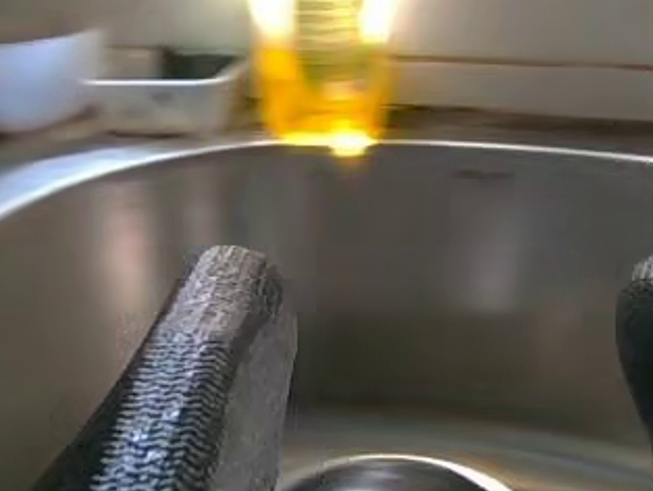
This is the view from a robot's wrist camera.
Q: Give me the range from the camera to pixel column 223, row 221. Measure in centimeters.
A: 46.4 cm.
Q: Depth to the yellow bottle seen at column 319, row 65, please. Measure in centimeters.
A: 44.5 cm.
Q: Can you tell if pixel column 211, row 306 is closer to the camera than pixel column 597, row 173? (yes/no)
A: Yes.
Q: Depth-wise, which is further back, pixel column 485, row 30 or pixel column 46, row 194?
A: Pixel column 485, row 30.
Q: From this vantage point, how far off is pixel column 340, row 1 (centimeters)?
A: 43.1 cm.
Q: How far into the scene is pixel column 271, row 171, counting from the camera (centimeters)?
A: 46.9 cm.
